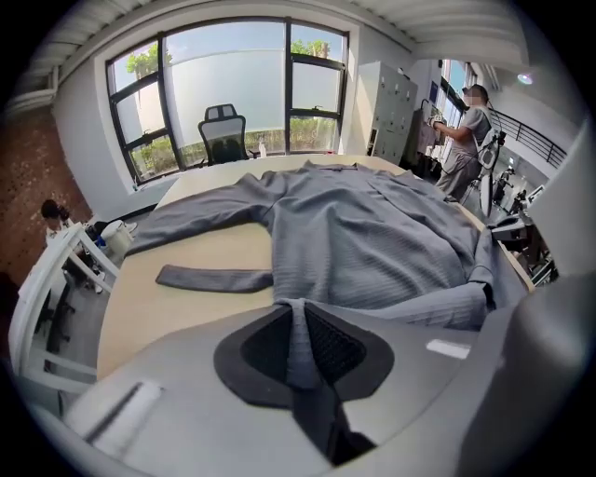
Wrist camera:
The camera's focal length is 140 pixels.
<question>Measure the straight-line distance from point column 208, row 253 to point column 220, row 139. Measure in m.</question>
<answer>1.725</answer>
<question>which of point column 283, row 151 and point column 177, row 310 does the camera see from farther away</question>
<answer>point column 283, row 151</answer>
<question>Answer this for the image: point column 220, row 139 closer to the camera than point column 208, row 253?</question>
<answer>Nope</answer>
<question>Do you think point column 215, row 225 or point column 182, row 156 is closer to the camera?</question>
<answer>point column 215, row 225</answer>
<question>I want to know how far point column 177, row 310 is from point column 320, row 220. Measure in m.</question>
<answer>0.232</answer>
